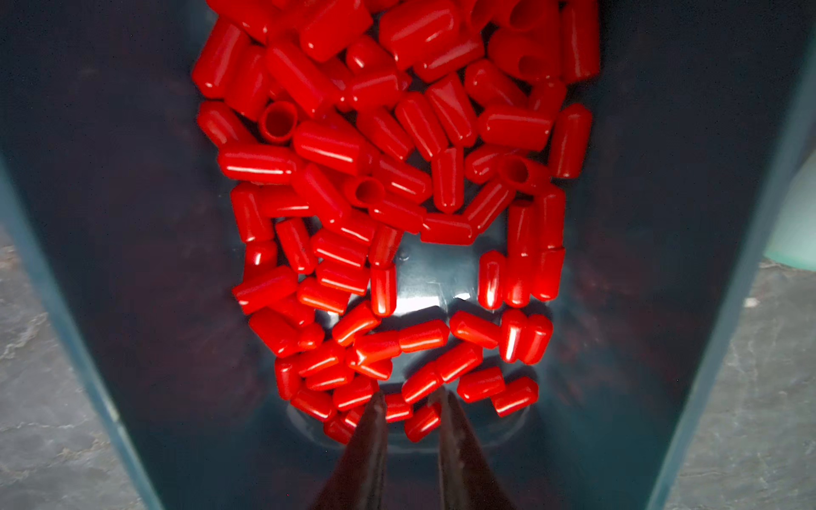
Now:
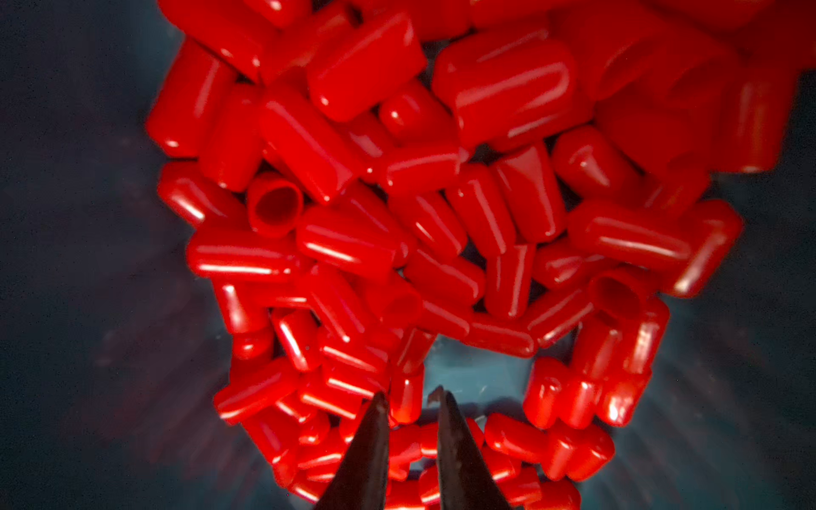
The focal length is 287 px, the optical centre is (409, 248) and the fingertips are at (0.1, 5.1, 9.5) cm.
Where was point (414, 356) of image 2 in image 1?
[386, 250]
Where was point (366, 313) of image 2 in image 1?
[346, 204]
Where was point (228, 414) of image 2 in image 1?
[243, 302]
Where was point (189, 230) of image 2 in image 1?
[217, 151]
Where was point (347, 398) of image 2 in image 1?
[337, 294]
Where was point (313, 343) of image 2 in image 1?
[308, 247]
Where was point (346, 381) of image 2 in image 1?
[335, 279]
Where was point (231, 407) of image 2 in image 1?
[246, 297]
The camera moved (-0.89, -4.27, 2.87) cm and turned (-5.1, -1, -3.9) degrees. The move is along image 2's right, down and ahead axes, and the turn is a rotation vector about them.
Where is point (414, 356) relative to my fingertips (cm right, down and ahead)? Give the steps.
Same point in image 1: (386, 250)
Lens distortion: small
Without the rotation = (386, 250) rotated by (5.1, 1, 3.9) degrees = (392, 223)
Disparity in y = 223 − 356 = -133 px
Pixels from centre = 223 − 248 = -25 px
Depth = (focal length × move down − pixels from centre × move ahead) ÷ disparity = (287 × (-4.27) − (-25) × 2.87) ÷ (-133) = (-1225.49 − (-71.75)) ÷ (-133) = -1153.74 ÷ (-133) = 8.7 cm
Right of the camera ≈ 0.2 cm
Down from the camera ≈ 3.1 cm
From the fingertips = (right, down, depth) − fingertips = (0.2, 3.1, 8.7) − (0.1, 5.1, 9.5) = (0.1, -2.0, -0.8) cm
If I closed now, would that point be between the fingertips? no
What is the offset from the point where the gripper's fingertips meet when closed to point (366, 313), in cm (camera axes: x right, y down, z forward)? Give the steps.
Same point in image 1: (346, 204)
Lens distortion: small
Without the rotation = (346, 204) rotated by (5.1, 1, 3.9) degrees = (354, 174)
Disparity in y = 174 − 313 = -139 px
Pixels from centre = 174 − 248 = -74 px
Depth = (focal length × move down − pixels from centre × move ahead) ÷ disparity = (287 × (-4.27) − (-74) × 2.87) ÷ (-139) = (-1225.49 − (-212.38)) ÷ (-139) = -1013.11 ÷ (-139) = 7.3 cm
Right of the camera = (x − centre x) × depth ÷ focal length = (366 − 409) × 7.3 ÷ 287 = -1.1 cm
Down from the camera = (y − centre y) × depth ÷ focal length = (313 − 248) × 7.3 ÷ 287 = 1.7 cm
From the fingertips = (right, down, depth) − fingertips = (-1.1, 1.7, 7.3) − (0.1, 5.1, 9.5) = (-1.2, -3.4, -2.2) cm
If I closed now, would that point be between the fingertips? no
